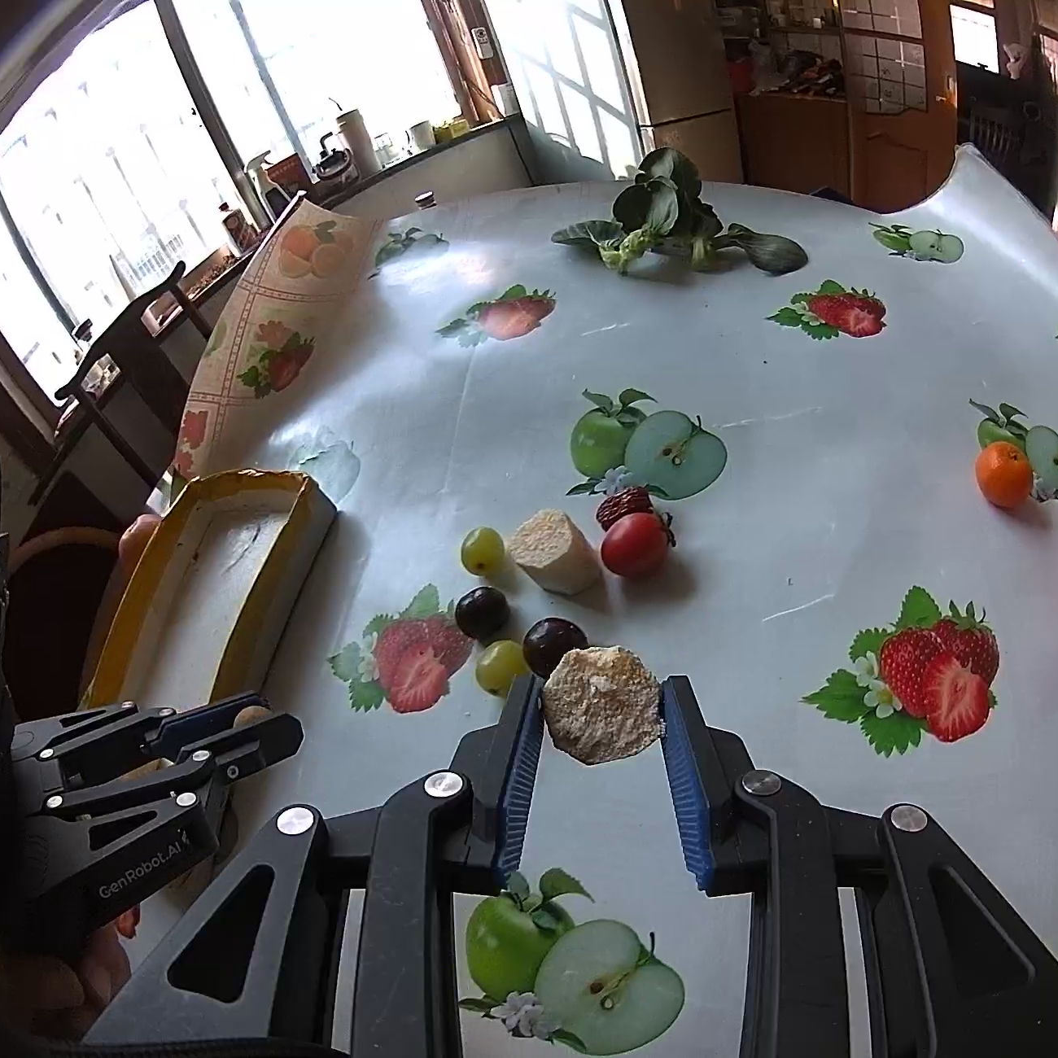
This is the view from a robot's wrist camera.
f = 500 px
- Would the red tomato at (x=636, y=545) make it through a 0.5 inches-wide passage? True or false?
- false
- In this picture, how far from the camera is the brown round fruit at (x=550, y=637)? Use inches. Tell me briefly.
- Close to 8.5 inches.
- How much distance lies between the brown round fruit at (x=550, y=637) and the red tomato at (x=636, y=545), point to point? Use inches. Tell me briefly.
- Estimated: 2.3 inches.
- How far into the scene is the red tomato at (x=636, y=545), counting from the camera? Use inches. Tell me briefly.
- Close to 9.2 inches.
